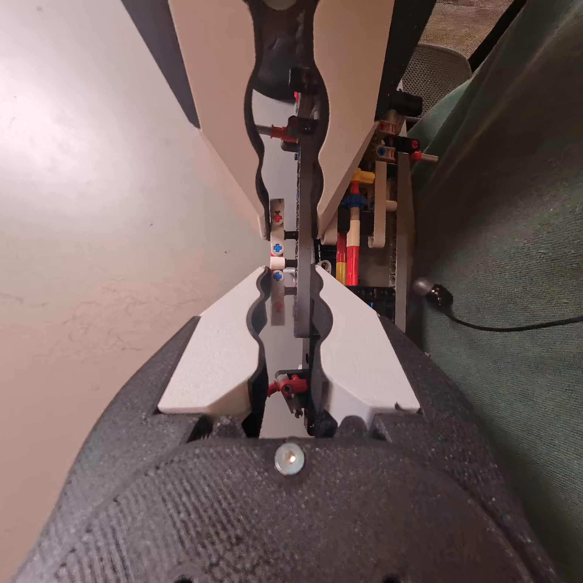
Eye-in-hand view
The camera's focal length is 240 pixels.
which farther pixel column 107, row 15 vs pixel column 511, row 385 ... Pixel column 107, row 15.
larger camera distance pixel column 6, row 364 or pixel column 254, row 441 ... Pixel column 6, row 364.
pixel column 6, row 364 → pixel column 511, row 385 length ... 30.3 centimeters.
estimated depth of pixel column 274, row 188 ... 19.9 centimeters.
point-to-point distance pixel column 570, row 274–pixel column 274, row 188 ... 17.7 centimeters.
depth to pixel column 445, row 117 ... 18.5 centimeters.
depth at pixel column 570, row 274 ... 9.3 centimeters.
